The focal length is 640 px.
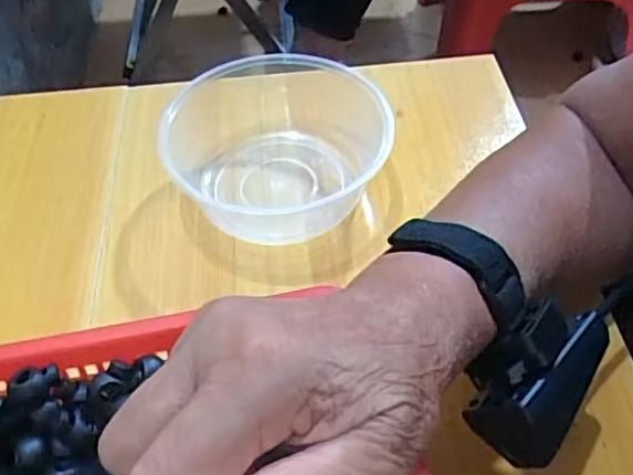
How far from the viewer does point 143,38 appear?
1.42 metres

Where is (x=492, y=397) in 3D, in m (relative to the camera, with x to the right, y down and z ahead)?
(0.069, 0.063, 0.263)

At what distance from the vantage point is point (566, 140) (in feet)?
1.12

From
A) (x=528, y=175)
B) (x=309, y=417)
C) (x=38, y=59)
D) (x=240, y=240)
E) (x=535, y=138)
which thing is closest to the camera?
(x=309, y=417)

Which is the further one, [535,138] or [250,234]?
[250,234]

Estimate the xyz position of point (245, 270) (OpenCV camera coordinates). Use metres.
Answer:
(-0.044, 0.020, 0.396)

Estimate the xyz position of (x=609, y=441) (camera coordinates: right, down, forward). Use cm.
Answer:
(14.1, 9.9, 32.5)

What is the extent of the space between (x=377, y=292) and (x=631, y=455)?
0.17 m

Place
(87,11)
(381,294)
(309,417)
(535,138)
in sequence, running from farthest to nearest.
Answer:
1. (87,11)
2. (535,138)
3. (381,294)
4. (309,417)

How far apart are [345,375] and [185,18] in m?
1.38

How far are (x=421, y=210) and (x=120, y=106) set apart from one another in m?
0.25

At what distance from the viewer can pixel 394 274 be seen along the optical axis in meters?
0.26

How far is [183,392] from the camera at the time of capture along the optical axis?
7.31 inches

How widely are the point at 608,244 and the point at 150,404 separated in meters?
0.24

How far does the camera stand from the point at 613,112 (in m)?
0.32

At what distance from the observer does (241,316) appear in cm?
18.9

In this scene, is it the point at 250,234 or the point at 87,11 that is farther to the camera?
the point at 87,11

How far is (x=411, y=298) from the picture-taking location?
0.24 m

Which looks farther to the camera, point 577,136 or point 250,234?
point 250,234

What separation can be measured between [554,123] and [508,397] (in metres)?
0.17

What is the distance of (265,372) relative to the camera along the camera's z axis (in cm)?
17.6

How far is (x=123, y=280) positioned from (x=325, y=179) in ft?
0.50

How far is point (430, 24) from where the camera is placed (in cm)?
137.4
